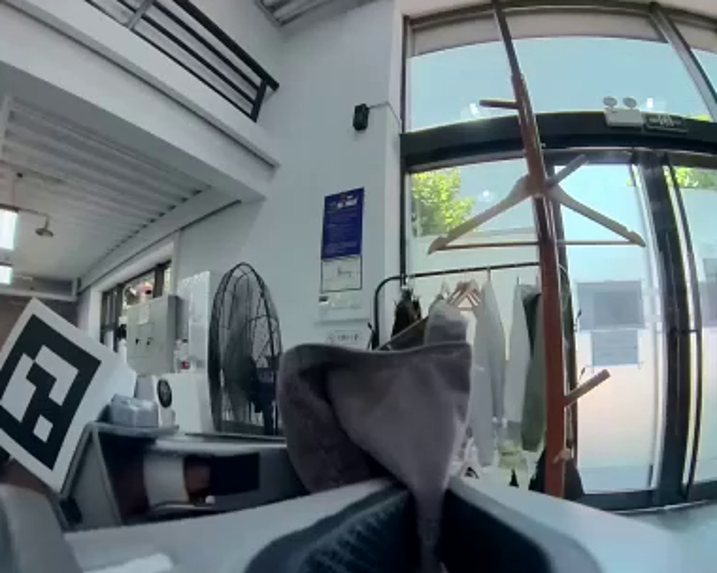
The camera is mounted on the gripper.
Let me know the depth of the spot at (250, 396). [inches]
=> Its depth is about 36.8 inches.
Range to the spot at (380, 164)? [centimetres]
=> Close to 178.5 centimetres.
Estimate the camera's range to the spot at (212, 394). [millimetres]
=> About 1705 millimetres from the camera.
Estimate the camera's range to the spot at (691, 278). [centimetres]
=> Roughly 96.8 centimetres from the viewpoint.
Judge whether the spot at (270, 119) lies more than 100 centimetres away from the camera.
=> yes
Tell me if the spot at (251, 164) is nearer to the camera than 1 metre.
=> no
